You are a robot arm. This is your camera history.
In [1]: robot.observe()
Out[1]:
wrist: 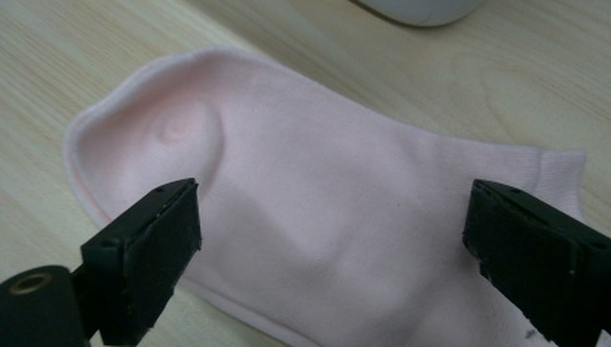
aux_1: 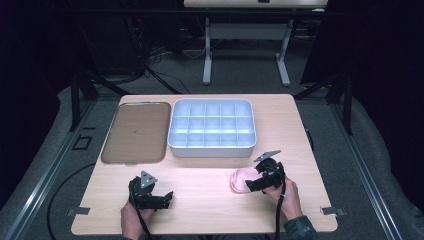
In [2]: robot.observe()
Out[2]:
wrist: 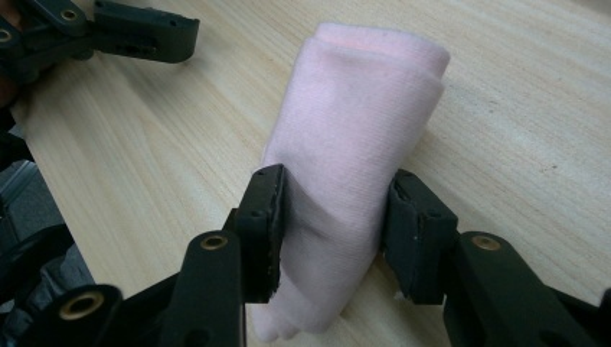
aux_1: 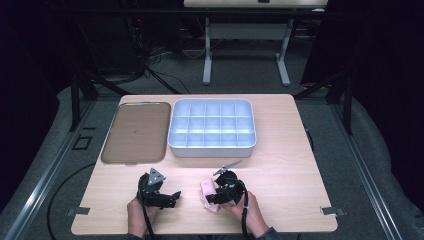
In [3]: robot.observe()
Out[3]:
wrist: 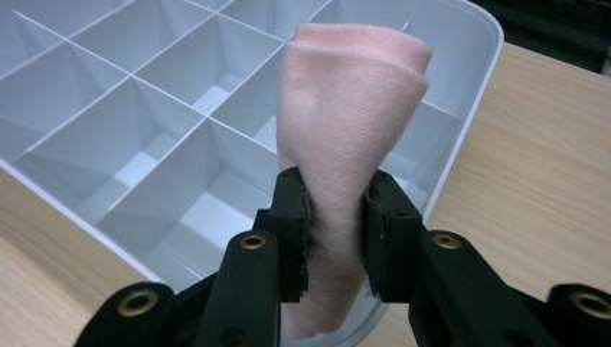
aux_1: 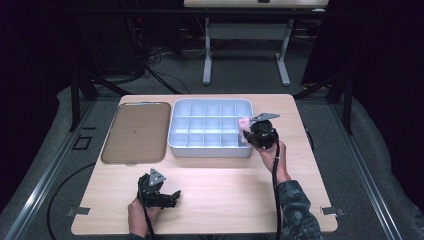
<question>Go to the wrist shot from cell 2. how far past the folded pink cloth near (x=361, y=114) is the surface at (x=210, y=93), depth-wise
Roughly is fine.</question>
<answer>Depth-wise, the surface at (x=210, y=93) exceeds the folded pink cloth near (x=361, y=114) by 0.07 m.</answer>
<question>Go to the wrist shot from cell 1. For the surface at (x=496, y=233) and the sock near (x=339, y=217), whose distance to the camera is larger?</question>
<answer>Seen from the camera, of the surface at (x=496, y=233) and the sock near (x=339, y=217) the further one is the sock near (x=339, y=217).</answer>
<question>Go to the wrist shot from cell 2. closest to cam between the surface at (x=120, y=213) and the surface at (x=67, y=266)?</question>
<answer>The nearer to the camera, of the surface at (x=120, y=213) and the surface at (x=67, y=266), is the surface at (x=120, y=213).</answer>
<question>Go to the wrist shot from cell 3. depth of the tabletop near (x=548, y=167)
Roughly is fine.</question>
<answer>Looking through the camera, the tabletop near (x=548, y=167) is about 0.24 m away.</answer>
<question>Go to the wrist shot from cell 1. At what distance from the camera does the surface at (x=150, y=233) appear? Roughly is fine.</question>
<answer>Along the camera's viewing axis, the surface at (x=150, y=233) is 0.07 m out.</answer>
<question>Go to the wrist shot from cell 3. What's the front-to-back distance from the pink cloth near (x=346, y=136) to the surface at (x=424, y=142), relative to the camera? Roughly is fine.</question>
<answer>The range offset of the surface at (x=424, y=142) beyond the pink cloth near (x=346, y=136) is 0.13 m.</answer>
